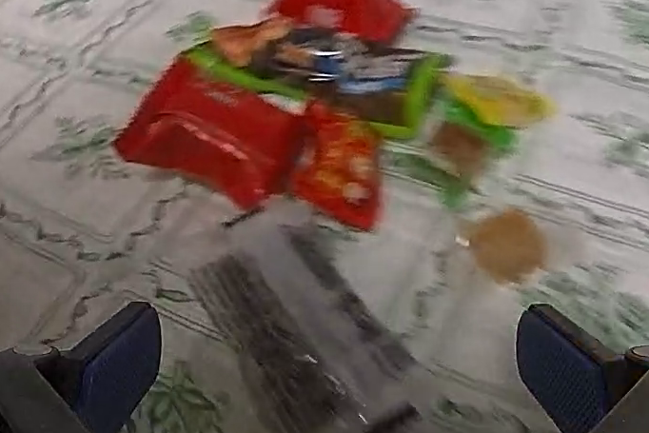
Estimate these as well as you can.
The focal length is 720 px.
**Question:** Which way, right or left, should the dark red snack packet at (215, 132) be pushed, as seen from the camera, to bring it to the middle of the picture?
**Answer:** Right.

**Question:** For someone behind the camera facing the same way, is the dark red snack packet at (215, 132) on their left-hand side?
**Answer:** Yes.

